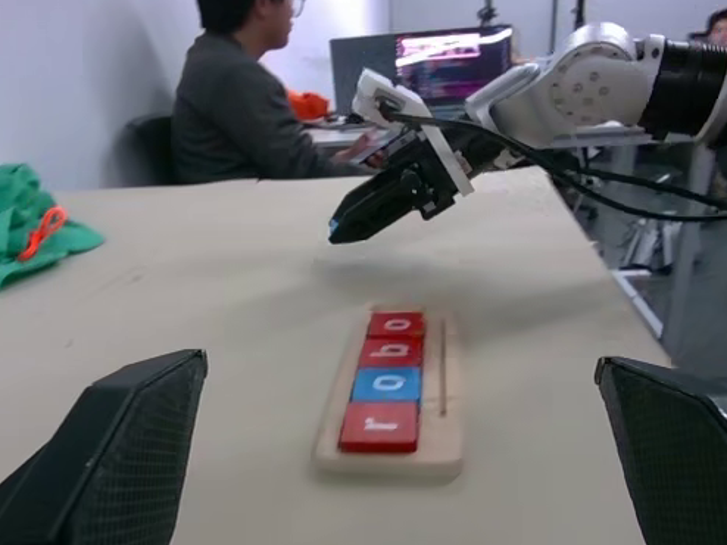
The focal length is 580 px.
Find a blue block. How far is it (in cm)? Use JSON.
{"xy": [376, 385], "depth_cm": 27.0}
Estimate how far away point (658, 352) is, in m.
0.305
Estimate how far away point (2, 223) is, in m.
0.492
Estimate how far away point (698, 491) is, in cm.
7.2
